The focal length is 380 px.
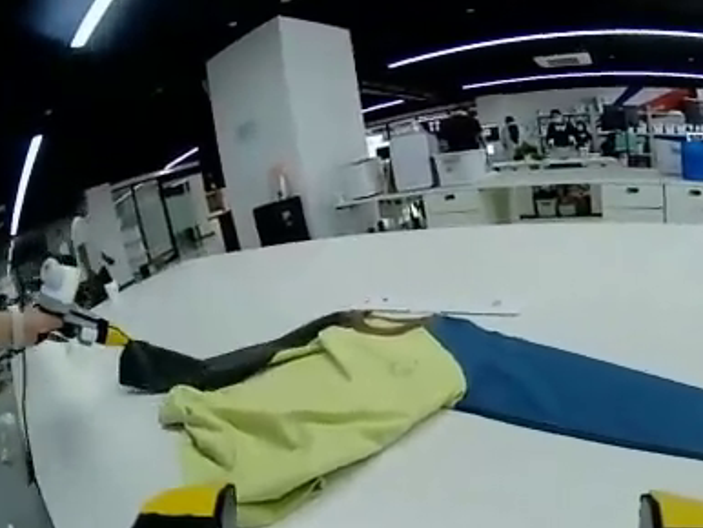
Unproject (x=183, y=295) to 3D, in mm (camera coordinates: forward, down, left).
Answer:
(1158, 86, 547)

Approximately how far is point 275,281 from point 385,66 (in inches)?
184.60

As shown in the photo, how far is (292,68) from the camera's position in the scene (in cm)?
278.4

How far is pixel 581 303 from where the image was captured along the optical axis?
0.473m

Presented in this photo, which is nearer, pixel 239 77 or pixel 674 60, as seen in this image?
pixel 239 77

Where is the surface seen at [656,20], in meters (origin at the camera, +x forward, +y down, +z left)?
(2.789, -3.107, -3.272)

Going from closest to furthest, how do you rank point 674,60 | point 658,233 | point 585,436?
point 585,436, point 658,233, point 674,60

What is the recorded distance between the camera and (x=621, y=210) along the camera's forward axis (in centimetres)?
178.8

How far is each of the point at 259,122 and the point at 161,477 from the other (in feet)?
10.054

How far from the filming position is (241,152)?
10.443ft

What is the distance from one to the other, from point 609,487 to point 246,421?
1.125 feet

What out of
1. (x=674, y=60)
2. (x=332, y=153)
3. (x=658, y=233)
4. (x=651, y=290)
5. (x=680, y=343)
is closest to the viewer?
(x=680, y=343)

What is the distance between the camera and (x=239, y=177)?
3.269 metres

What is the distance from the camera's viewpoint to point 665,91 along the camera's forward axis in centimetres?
437.7

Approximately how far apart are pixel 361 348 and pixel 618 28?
16.270ft

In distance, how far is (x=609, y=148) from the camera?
14.246ft

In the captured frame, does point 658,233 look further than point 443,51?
No

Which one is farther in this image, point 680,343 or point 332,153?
point 332,153

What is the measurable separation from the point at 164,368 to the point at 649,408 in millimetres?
636

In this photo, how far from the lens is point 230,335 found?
0.688m

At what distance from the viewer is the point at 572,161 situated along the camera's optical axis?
4.090 metres

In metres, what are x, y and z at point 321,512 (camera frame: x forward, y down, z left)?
(0.251, 0.187, 0.031)

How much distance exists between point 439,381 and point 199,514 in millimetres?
321
